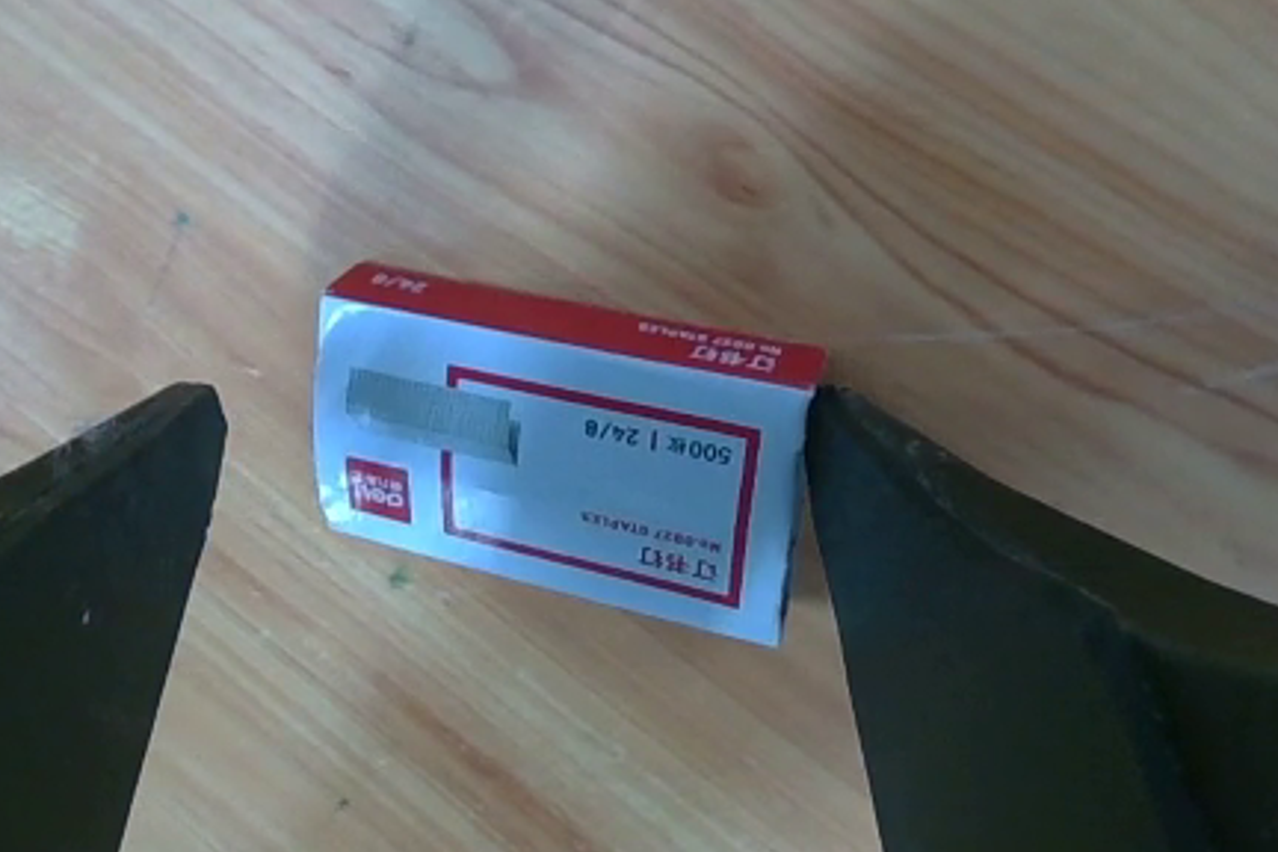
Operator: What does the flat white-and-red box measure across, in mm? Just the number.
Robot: 40
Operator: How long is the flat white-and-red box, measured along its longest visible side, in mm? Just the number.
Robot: 69
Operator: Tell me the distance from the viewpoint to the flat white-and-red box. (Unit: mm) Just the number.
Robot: 153
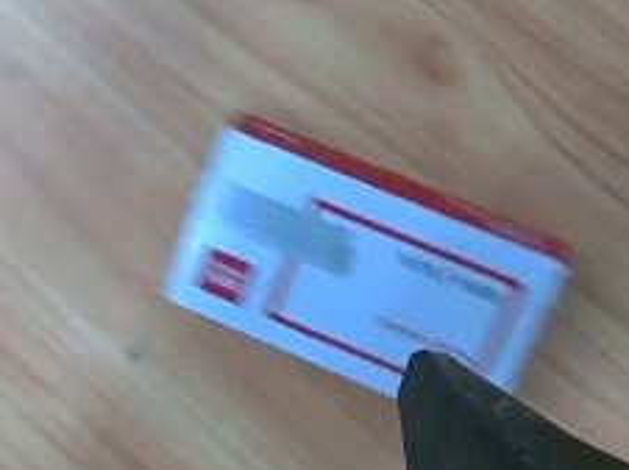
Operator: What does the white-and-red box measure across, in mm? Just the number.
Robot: 41
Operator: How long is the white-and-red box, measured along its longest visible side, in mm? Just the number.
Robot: 70
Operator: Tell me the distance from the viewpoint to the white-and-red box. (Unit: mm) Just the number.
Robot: 209
